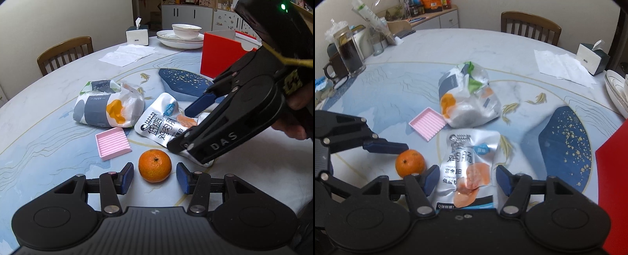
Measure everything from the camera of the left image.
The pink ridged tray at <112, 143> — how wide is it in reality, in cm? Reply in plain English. Something like 4.3 centimetres.
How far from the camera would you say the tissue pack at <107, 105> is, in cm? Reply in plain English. 19.3 centimetres, roughly.
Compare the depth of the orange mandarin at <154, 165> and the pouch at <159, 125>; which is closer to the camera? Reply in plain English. The orange mandarin sits closer.
